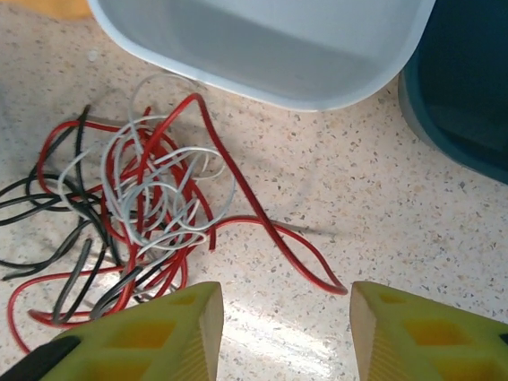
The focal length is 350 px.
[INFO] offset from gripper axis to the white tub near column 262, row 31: left by 0.01 meters, up by 0.05 meters
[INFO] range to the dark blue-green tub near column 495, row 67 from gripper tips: 0.19 meters
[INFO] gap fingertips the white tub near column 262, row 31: 0.17 meters
